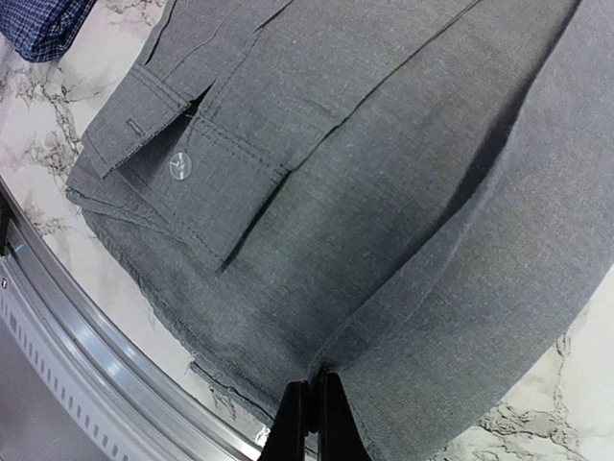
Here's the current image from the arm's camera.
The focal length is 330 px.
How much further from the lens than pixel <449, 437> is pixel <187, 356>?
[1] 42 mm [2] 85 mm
[1]
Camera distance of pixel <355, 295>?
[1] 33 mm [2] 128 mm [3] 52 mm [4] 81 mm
[2]
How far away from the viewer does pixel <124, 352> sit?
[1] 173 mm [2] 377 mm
[1]
